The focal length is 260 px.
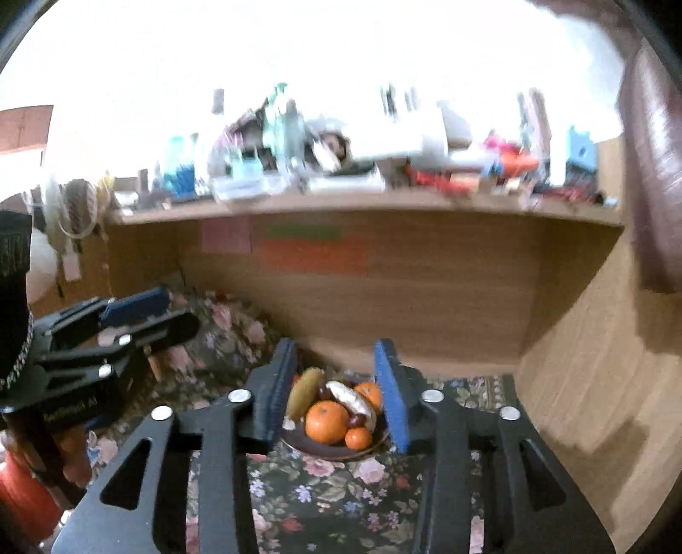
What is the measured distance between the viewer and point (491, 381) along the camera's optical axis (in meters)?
0.39

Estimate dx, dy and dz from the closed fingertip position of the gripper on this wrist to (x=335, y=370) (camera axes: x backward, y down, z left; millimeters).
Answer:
(-383, 146, 1)

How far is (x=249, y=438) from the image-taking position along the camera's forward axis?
62 millimetres

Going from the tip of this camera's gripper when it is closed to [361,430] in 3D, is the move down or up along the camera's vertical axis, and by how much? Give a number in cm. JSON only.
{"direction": "down", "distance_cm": 15.8}

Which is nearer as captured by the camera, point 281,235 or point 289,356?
point 289,356

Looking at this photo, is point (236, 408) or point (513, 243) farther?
point (513, 243)

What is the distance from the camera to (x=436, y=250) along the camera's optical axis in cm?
38.4

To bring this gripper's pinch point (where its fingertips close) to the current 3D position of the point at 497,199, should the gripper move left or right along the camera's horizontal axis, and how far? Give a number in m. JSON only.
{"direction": "right", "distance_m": 0.129}

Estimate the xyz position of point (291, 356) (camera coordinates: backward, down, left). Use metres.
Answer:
(-0.106, 0.031, 0.018)

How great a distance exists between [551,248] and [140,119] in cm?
112.1

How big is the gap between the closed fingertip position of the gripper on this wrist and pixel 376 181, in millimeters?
164

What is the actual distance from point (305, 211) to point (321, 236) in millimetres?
50

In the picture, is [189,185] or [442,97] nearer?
[189,185]

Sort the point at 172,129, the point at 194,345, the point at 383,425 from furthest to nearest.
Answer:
the point at 172,129 → the point at 194,345 → the point at 383,425

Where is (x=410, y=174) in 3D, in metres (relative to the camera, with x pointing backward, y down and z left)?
(-0.226, -0.100, -0.071)

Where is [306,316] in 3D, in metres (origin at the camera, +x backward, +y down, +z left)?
(-0.494, 0.068, 0.054)

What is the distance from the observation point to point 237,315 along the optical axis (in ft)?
1.42

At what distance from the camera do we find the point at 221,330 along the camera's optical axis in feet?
1.39

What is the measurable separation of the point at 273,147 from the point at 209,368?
15.22 inches

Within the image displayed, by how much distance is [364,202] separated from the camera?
0.22m

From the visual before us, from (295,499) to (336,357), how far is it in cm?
29.8

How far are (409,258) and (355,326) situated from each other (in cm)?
15.7

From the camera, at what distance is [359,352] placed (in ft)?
1.59

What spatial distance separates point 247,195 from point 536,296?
444mm

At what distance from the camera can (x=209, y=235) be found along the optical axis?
507 millimetres

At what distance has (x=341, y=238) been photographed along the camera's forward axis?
425 millimetres

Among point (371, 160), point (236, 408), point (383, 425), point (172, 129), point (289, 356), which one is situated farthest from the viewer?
point (172, 129)
